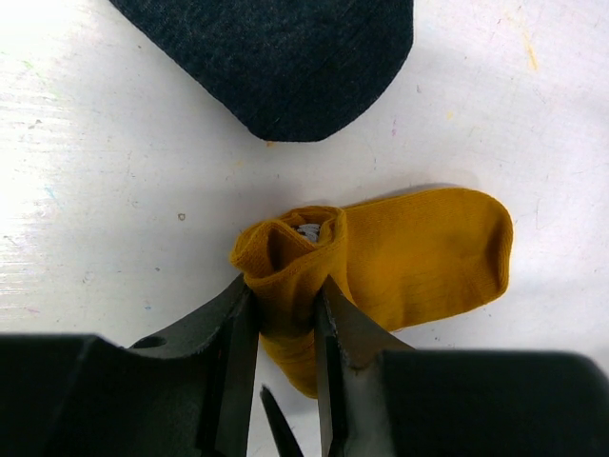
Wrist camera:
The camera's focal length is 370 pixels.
camera range to the spot at pixel (178, 263): 145 millimeters
nearer the camera, the spot at pixel (576, 255) or the spot at pixel (323, 70): the spot at pixel (323, 70)
measured depth of the spot at pixel (578, 336): 321 millimeters
